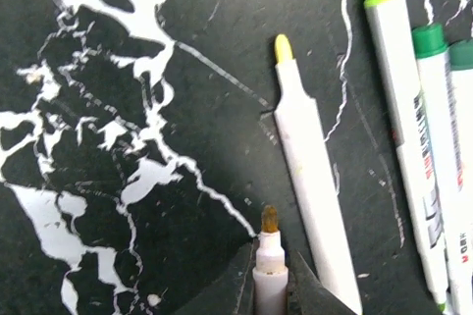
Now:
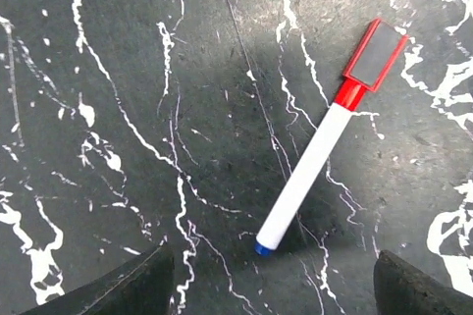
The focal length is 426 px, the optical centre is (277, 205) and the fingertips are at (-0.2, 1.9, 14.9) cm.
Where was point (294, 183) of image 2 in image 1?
out of view
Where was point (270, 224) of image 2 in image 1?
out of view
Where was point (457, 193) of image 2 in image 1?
[24, 82]
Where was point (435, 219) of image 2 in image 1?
out of view
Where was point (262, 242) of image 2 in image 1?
out of view
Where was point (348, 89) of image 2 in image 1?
out of view
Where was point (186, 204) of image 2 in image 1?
out of view
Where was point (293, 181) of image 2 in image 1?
out of view
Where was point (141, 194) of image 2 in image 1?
out of view
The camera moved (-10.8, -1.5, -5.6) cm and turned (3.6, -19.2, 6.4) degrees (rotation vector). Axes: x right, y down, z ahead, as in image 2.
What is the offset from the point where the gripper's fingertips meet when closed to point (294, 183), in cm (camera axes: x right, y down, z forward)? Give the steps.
Same point in image 1: out of view, so can't triangulate
Depth by eye ≈ 17.7 cm
Right of the camera = (x − centre x) × depth ÷ focal length = (294 − 277) × 17.7 ÷ 426 = 0.7 cm
Down from the camera = (y − centre y) × depth ÷ focal length = (183 − 205) × 17.7 ÷ 426 = -0.9 cm
From the fingertips = (right, down, depth) − fingertips = (0.7, -0.9, 17.7) − (-0.2, 1.9, 14.9) = (0.9, -2.8, 2.8) cm
Would closing now pinch that exact spot? no
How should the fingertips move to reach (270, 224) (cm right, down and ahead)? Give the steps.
Same point in image 1: out of view, so can't triangulate
Depth by eye ≈ 18.2 cm
Right of the camera = (x − centre x) × depth ÷ focal length = (270 − 277) × 18.2 ÷ 426 = -0.3 cm
Down from the camera = (y − centre y) × depth ÷ focal length = (224 − 205) × 18.2 ÷ 426 = 0.8 cm
From the fingertips = (right, down, depth) − fingertips = (-0.3, 0.8, 18.2) − (-0.2, 1.9, 14.9) = (-0.1, -1.1, 3.3) cm
Would closing now pinch that exact spot? no
